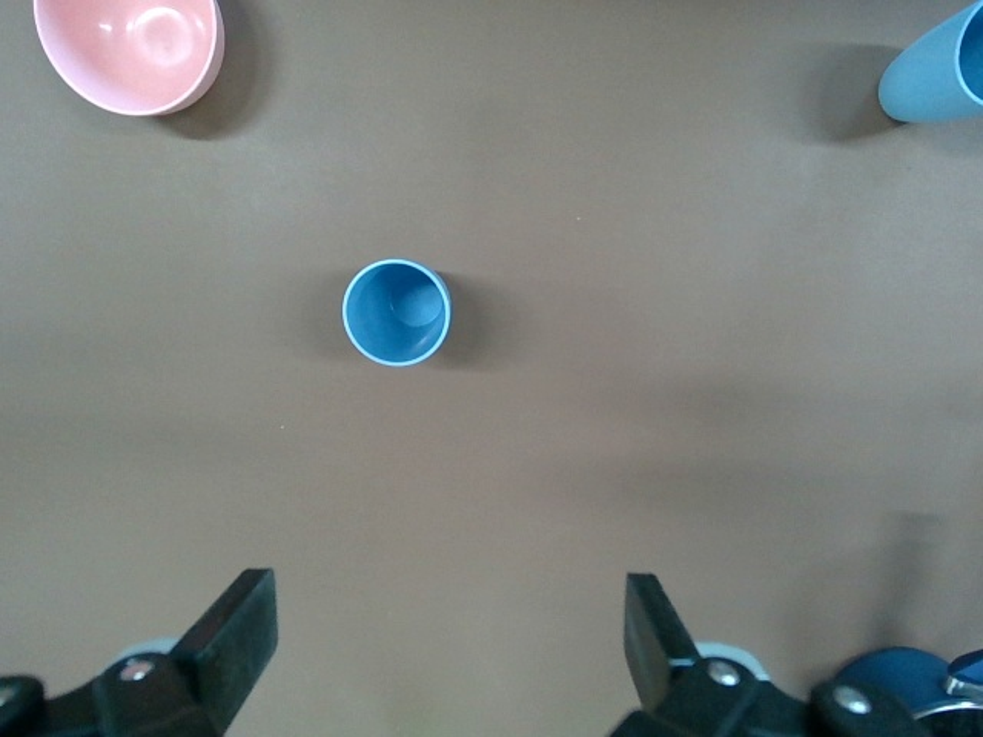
Query: Give me the fingertip distance to the cup @ (397,300). [cm] Answer in JSON.
Result: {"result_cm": 40.0}
